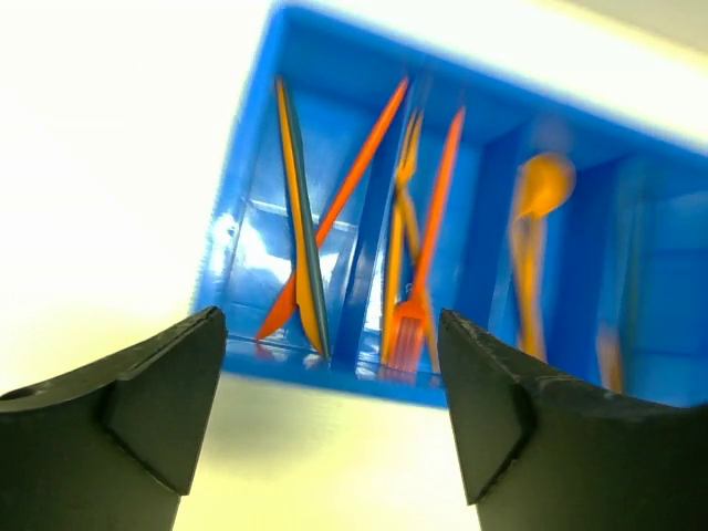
[request] Could you tell me how far apart pixel (267, 86) and pixel (337, 212) really are?
[reply] 10.3 cm
[request] Compare pixel (584, 300) with pixel (72, 413): which one is closer to the camera?
[reply] pixel (72, 413)
[request] depth from camera for pixel (303, 184)
[reply] 30.2 cm
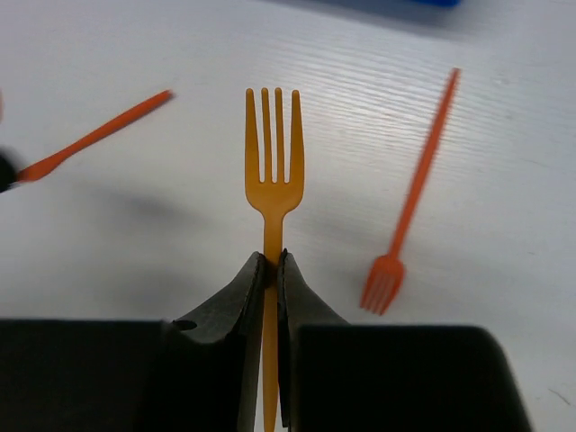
[request] Could you tell me how far apart pixel (235, 89) and pixel (528, 208) really are?
[reply] 22.3 cm
[request] depth from camera for pixel (528, 208)
[reply] 22.9 cm
